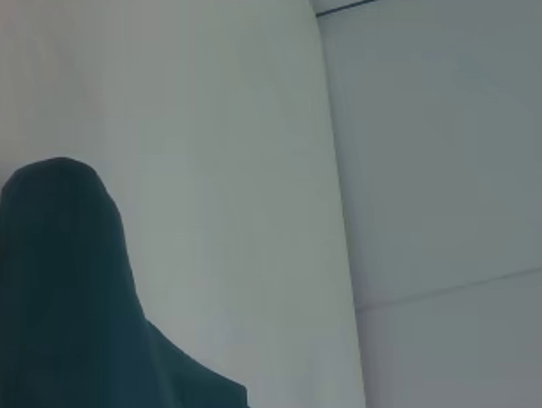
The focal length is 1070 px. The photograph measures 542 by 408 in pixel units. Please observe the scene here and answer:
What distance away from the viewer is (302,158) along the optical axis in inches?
36.80

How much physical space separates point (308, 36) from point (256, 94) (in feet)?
1.096

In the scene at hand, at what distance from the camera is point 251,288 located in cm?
66.1

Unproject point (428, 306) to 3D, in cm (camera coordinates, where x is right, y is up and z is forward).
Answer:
(15.0, -9.8, 102.0)

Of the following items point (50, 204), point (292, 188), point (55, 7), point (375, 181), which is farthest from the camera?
point (375, 181)

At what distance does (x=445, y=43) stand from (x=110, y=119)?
2.445ft

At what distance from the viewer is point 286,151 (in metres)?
0.879

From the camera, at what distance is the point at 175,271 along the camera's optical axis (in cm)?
52.5

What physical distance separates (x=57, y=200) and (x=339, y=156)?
2.660 ft

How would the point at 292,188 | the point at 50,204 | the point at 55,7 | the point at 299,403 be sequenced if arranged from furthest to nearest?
the point at 292,188 > the point at 299,403 > the point at 55,7 > the point at 50,204

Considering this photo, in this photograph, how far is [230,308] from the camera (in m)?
0.606

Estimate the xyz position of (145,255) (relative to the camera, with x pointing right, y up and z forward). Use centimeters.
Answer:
(-5.7, -2.3, 48.6)

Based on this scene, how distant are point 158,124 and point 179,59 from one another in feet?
0.271

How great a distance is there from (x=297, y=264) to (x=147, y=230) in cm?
32.9

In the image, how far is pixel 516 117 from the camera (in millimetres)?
1100

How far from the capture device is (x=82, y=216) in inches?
13.22

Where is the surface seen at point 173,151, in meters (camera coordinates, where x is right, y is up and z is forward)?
(-0.051, 0.028, 0.569)

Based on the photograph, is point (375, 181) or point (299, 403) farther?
point (375, 181)

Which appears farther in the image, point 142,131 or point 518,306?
point 518,306

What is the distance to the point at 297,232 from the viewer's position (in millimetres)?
845

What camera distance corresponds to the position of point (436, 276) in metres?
1.034

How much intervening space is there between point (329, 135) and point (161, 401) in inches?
31.23

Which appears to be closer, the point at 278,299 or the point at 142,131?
the point at 142,131
